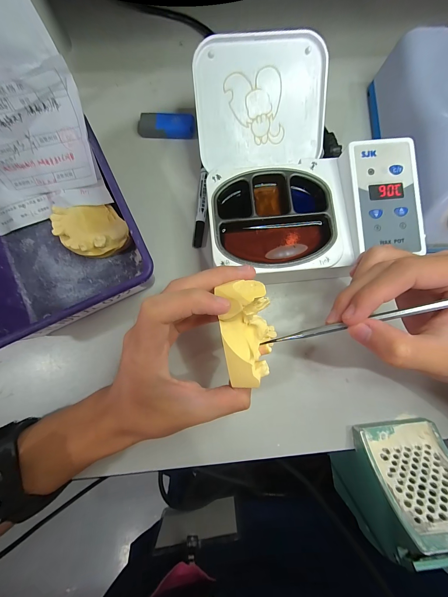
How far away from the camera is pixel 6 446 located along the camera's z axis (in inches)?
7.43

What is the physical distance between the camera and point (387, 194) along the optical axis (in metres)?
0.22

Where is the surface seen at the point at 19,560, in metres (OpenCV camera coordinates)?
(-0.714, 0.916, 0.865)

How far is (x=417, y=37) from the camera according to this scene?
0.781 feet

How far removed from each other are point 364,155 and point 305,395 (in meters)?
0.23

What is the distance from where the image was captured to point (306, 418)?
0.25m

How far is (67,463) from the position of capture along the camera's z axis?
185 millimetres

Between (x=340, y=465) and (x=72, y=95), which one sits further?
(x=340, y=465)

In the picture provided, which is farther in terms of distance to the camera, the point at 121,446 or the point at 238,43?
the point at 238,43

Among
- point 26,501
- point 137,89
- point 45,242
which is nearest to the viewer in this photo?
point 26,501

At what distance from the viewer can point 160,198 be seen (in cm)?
27.3

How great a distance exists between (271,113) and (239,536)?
0.45m

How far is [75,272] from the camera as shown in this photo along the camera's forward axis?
10.29 inches

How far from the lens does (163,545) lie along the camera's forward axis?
0.28 meters

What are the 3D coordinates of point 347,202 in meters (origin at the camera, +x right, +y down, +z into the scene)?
(0.114, -0.089, 0.230)

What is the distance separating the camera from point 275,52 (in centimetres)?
22.6

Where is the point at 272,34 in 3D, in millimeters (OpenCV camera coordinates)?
(44, -239, 223)

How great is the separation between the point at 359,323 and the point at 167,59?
389mm

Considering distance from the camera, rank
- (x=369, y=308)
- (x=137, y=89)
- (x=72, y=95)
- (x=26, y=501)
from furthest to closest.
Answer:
(x=137, y=89)
(x=72, y=95)
(x=26, y=501)
(x=369, y=308)

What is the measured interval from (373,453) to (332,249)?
190mm

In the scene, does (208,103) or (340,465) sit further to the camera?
(340,465)

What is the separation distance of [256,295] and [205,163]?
0.17m

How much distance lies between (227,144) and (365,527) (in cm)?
40.1
